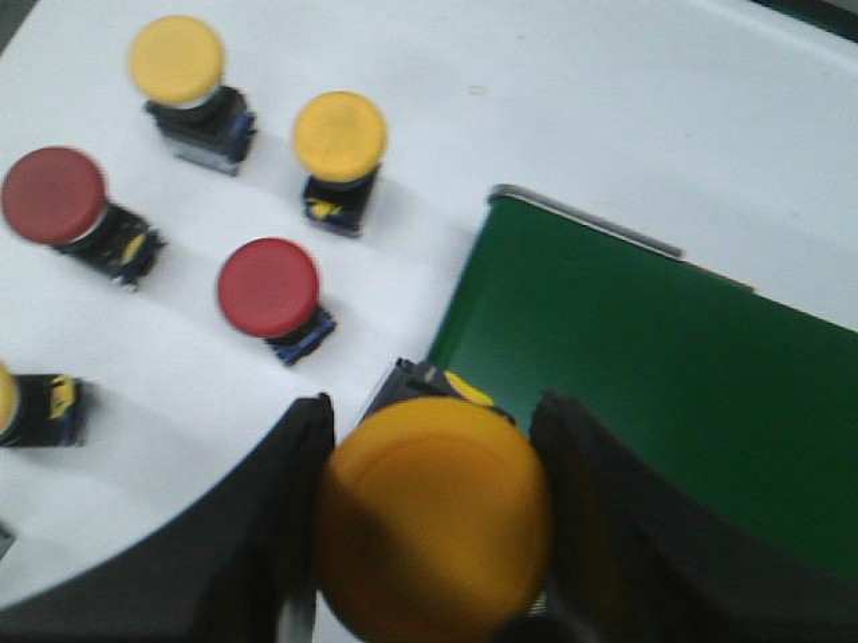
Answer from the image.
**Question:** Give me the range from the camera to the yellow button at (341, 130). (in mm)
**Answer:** Approx. 260 mm.

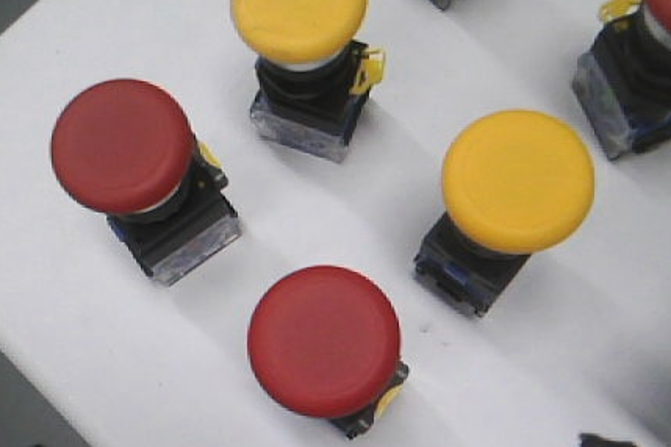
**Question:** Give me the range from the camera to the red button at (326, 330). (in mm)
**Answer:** Approx. 188 mm.

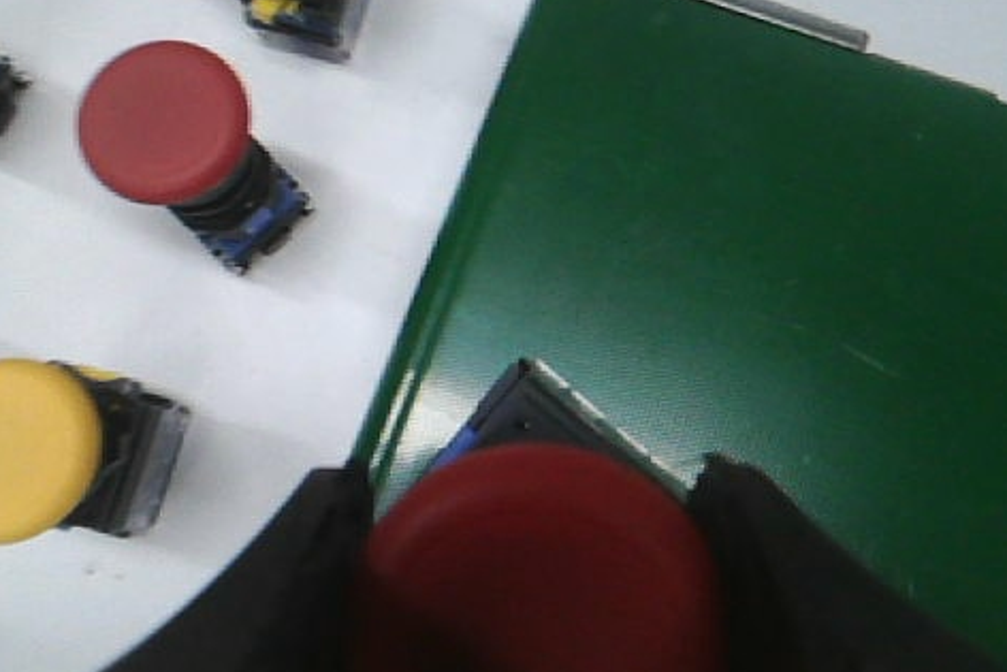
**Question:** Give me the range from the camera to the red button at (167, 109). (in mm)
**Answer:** Approx. 234 mm.

